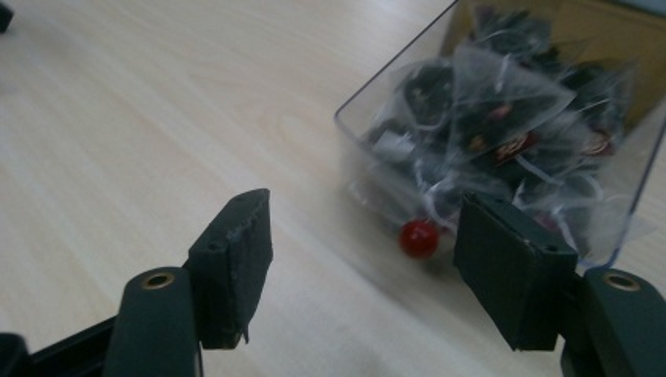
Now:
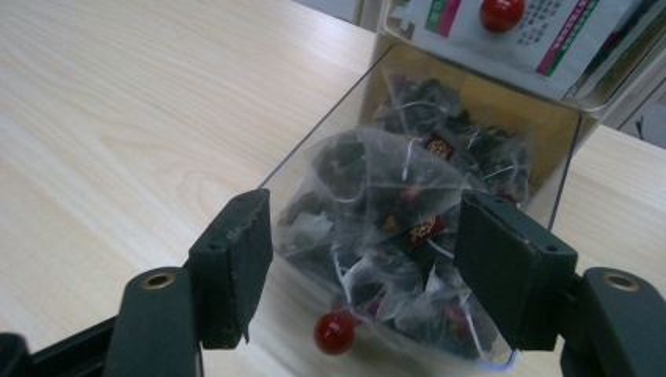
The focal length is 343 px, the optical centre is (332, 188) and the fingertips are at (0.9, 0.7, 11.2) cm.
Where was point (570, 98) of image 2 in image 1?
out of view
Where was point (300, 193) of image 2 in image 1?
[382, 119]
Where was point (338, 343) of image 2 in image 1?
[424, 246]
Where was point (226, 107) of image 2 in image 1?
[300, 53]
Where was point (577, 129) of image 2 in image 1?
out of view
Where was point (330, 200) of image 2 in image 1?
[411, 127]
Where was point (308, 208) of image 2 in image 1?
[392, 129]
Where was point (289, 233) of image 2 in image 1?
[373, 150]
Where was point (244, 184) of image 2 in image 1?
[319, 120]
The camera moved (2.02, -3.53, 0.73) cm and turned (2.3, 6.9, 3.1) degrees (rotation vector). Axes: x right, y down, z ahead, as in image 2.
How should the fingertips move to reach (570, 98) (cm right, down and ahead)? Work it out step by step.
Same point in image 1: out of view, so can't triangulate
Estimated depth ~ 15.8 cm
Right of the camera = (x - centre x) * depth / focal length = (570 - 332) * 15.8 / 343 = 11.0 cm
Down from the camera = (y - centre y) * depth / focal length = (98 - 188) * 15.8 / 343 = -4.1 cm
Offset = (right, down, depth) - fingertips = (11.0, -4.1, 15.8) - (0.9, 0.7, 11.2) = (10.1, -4.8, 4.6) cm
If I closed now, would that point be between the fingertips? no
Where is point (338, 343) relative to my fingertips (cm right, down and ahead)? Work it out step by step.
Same point in image 1: (424, 246)
Lens distortion: small
With the camera's turn undone = (424, 246) rotated by (-2.3, -6.9, -3.1) degrees = (385, 255)
Disparity in y = 255 - 343 = -88 px
Pixels from centre = 255 - 188 = 67 px
Depth = (focal length * move down - pixels from centre * move ahead) / disparity = (343 * (-3.53) - 67 * 0.73) / (-88) = (-1210.79 - 48.91) / (-88) = -1259.7 / (-88) = 14.3 cm
Right of the camera = (x - centre x) * depth / focal length = (338 - 332) * 14.3 / 343 = 0.3 cm
Down from the camera = (y - centre y) * depth / focal length = (343 - 188) * 14.3 / 343 = 6.5 cm
Offset = (right, down, depth) - fingertips = (0.3, 6.5, 14.3) - (0.9, 0.7, 11.2) = (-0.6, 5.8, 3.1) cm
If I closed now, would that point be between the fingertips? no
